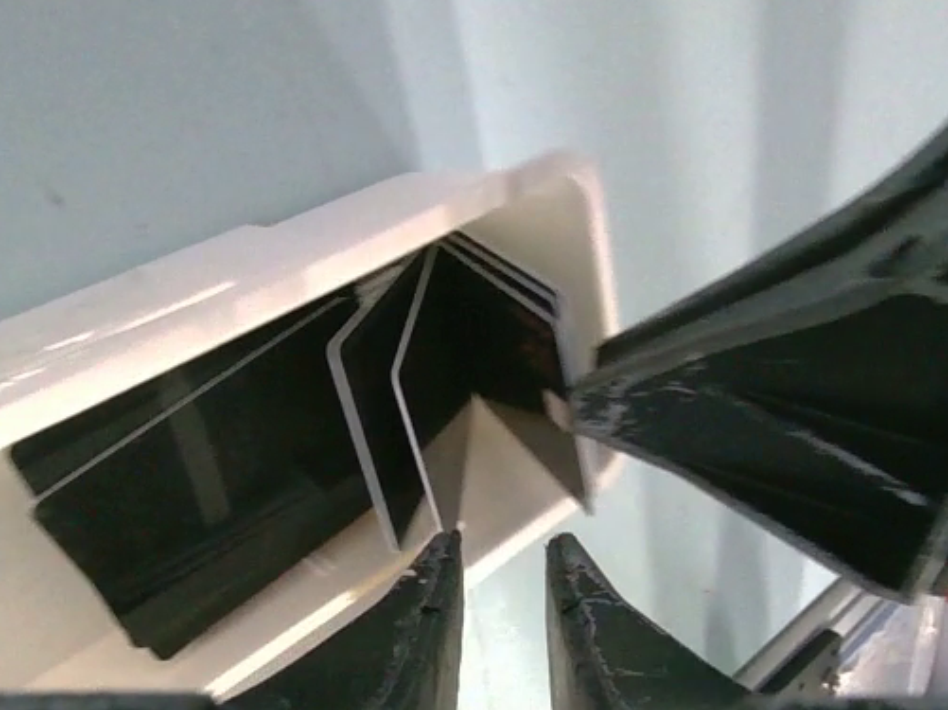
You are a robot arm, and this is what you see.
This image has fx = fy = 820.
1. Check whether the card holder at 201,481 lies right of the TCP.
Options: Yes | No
No
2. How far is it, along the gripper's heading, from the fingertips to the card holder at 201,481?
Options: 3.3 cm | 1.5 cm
3.3 cm
